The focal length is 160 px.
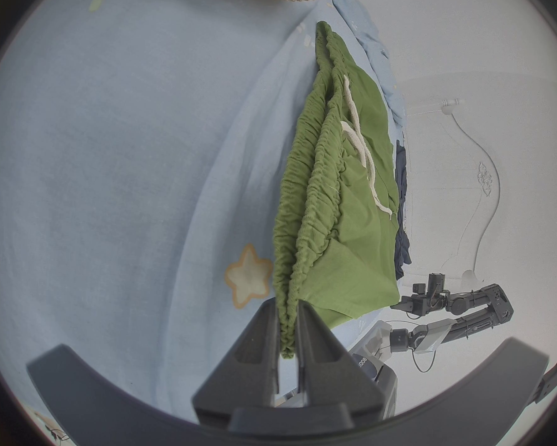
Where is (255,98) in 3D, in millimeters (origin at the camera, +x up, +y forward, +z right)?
(81, 90, -16)

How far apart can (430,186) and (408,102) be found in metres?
0.886

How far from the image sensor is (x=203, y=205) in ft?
0.251

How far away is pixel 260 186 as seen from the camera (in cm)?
9.9

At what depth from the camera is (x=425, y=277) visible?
70.2 cm

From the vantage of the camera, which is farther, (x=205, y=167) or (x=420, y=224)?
(x=420, y=224)

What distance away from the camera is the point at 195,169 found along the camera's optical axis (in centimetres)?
7.1

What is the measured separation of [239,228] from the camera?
3.75 inches

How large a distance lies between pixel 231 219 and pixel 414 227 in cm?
113.0

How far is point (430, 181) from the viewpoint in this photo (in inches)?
30.48

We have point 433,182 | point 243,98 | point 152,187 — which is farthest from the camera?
point 433,182

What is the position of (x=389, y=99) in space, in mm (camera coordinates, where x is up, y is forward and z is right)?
(587, 552, 525)

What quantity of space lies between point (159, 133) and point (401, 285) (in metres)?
1.161

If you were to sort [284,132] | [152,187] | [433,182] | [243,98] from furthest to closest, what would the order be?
[433,182] → [284,132] → [243,98] → [152,187]

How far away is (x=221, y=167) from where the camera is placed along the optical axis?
8.0 centimetres

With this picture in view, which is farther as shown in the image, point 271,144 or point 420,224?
point 420,224

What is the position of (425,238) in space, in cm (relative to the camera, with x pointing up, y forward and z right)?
(-9.9, 75.2, 87.5)

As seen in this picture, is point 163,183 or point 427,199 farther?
point 427,199

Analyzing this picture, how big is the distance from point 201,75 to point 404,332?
2.437ft

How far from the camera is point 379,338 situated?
1.336ft

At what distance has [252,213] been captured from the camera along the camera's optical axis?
100mm

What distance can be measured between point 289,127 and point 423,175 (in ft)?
3.937

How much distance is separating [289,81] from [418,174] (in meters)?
1.196
